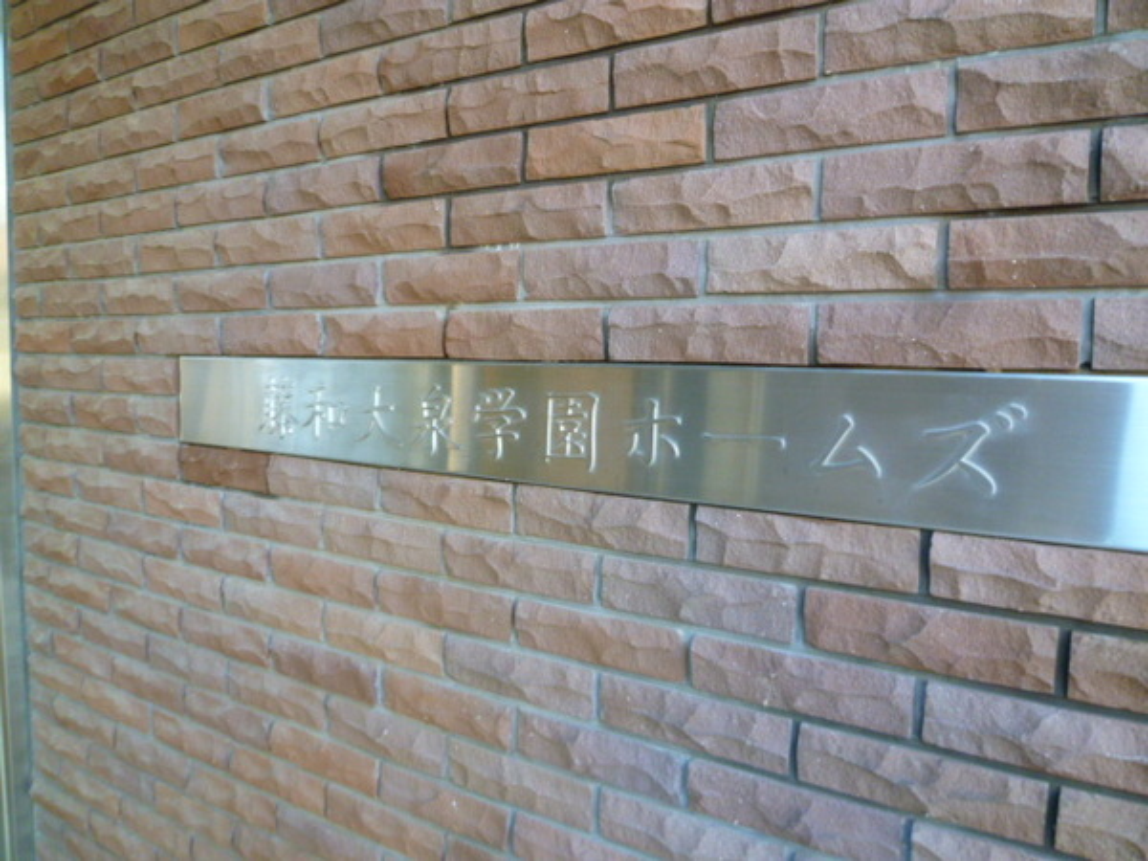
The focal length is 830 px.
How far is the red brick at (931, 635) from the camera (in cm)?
79.5
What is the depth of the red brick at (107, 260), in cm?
151.5
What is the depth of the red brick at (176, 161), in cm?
138.8
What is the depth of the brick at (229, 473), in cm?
135.4
